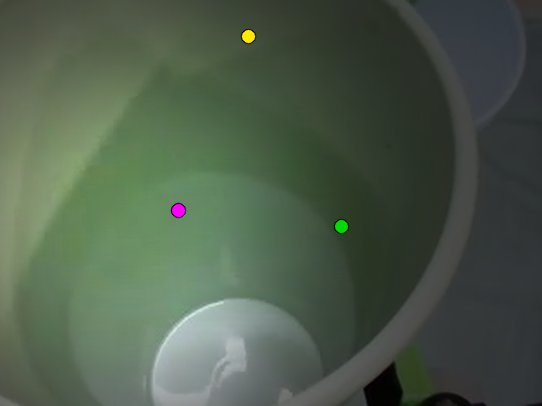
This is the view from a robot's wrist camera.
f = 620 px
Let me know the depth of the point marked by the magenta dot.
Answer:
It's about 158 mm away.
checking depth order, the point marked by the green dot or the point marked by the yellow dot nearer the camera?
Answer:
The point marked by the yellow dot sits closer.
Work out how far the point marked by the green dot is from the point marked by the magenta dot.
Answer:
Best guess: 42 mm.
